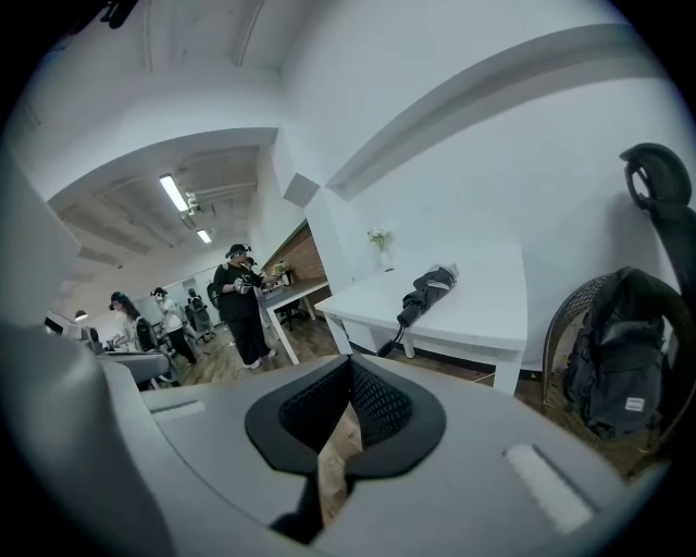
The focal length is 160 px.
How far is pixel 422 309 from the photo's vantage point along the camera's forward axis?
0.361 metres

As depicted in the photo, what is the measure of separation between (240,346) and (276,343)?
0.627 metres

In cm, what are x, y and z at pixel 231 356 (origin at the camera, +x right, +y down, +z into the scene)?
(-208.7, 142.8, 235.2)

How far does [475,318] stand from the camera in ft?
0.899

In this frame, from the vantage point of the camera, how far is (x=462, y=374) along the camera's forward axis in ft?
2.701

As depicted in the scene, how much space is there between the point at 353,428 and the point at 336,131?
176.9 cm

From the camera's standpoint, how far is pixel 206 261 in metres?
4.363

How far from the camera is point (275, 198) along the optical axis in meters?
2.115

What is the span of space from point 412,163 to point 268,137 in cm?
126.6

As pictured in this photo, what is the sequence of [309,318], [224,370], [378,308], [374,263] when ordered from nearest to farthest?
[378,308] < [374,263] < [224,370] < [309,318]

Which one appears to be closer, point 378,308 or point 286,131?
point 378,308

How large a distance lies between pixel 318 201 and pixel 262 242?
3123 millimetres

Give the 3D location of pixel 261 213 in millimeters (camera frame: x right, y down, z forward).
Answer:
(-1806, -1268, 3021)

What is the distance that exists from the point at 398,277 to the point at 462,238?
0.369 m

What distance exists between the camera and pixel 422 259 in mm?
898

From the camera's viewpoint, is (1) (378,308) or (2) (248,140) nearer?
(1) (378,308)

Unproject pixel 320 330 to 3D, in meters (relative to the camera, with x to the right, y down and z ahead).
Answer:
(-0.429, 0.807, 2.324)

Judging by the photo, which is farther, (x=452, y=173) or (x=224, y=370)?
(x=224, y=370)

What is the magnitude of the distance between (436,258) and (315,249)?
4.818ft

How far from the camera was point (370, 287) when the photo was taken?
2.590 ft

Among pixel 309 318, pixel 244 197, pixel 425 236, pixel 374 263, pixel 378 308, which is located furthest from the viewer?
pixel 244 197

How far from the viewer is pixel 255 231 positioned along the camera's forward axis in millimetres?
4117

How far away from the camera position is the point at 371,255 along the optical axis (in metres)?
1.200
